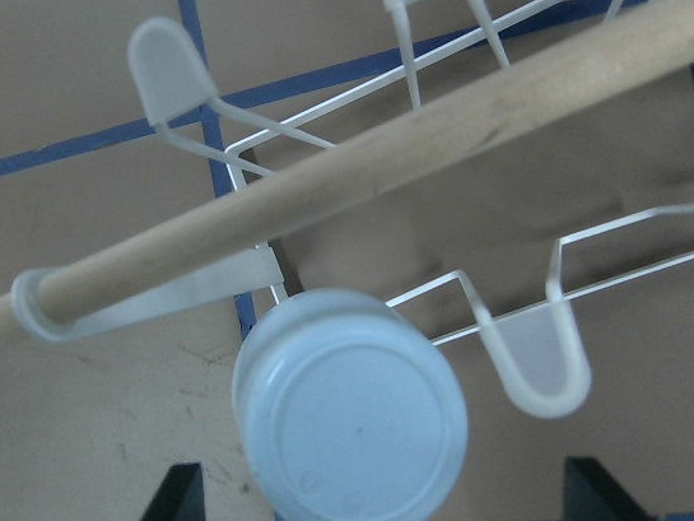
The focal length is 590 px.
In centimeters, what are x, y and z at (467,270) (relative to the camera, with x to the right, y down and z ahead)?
(5.9, 0.5, 29.1)

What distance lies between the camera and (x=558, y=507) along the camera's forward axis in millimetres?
285

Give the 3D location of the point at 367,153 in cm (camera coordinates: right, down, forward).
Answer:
(0.4, -2.2, 12.4)

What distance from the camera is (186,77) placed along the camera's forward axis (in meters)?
0.15

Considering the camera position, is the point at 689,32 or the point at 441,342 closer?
the point at 689,32

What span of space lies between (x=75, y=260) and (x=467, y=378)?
23.5 centimetres

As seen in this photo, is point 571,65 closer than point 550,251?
Yes

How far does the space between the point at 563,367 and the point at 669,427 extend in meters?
0.17

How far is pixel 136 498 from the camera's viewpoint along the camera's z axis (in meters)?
0.34

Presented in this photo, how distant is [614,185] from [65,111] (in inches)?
11.87

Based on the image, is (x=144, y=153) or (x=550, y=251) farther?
(x=144, y=153)

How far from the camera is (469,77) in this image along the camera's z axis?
28.6 centimetres

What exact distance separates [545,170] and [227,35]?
0.18 m

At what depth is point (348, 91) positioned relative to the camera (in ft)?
0.99

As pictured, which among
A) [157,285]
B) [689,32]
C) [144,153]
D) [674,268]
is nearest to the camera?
[689,32]

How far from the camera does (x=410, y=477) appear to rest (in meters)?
0.15

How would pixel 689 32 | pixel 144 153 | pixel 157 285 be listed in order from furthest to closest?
pixel 144 153 → pixel 157 285 → pixel 689 32

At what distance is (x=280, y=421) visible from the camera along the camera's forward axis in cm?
14.6

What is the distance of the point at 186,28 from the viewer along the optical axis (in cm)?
32.3

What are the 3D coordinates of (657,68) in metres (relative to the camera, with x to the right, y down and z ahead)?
(0.061, -0.038, 0.116)

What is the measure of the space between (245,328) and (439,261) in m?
0.11

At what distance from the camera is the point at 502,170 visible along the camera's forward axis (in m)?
0.28

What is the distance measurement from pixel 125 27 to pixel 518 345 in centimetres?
29.8
